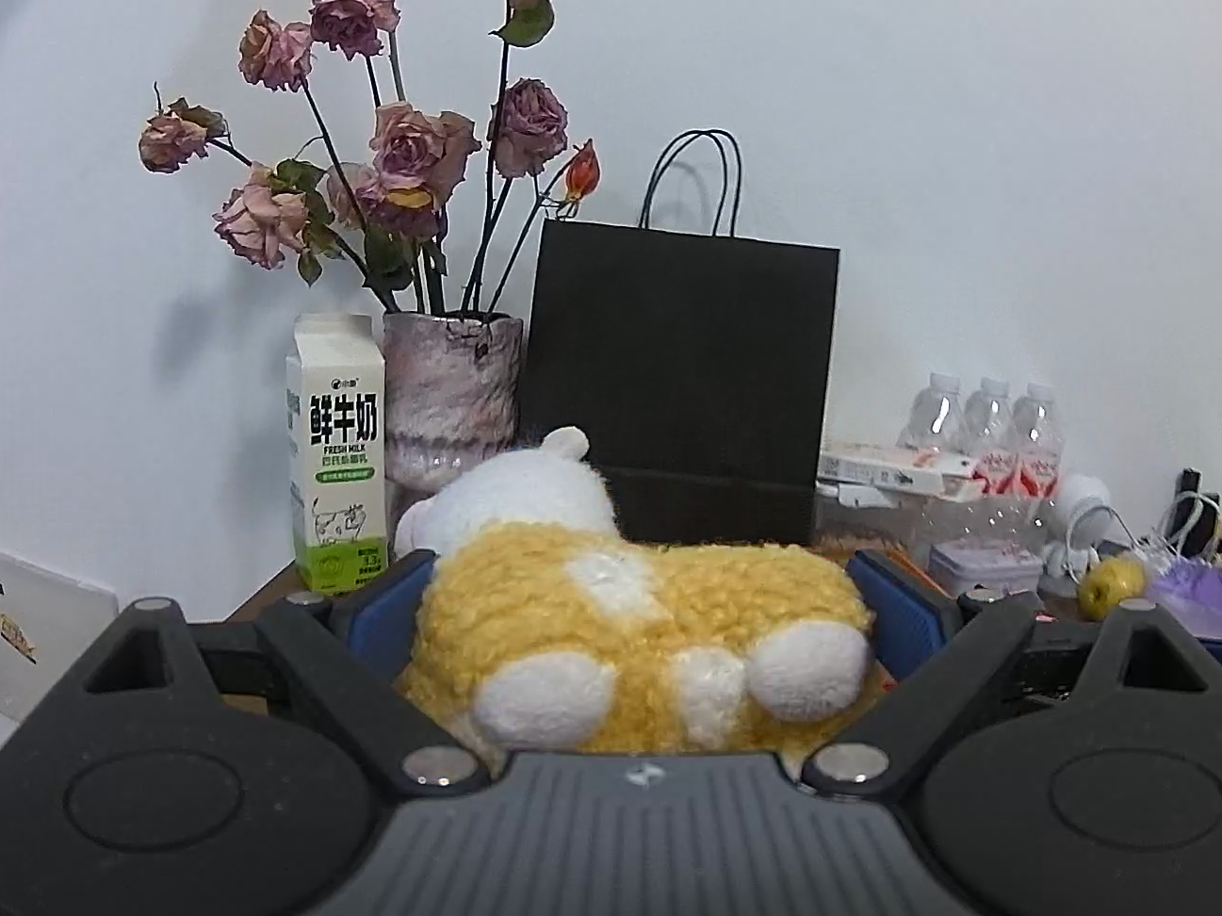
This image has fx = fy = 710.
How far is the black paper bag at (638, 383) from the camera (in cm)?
59.0
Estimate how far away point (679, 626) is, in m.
0.12
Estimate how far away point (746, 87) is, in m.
0.66
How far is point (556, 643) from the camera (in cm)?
10.8
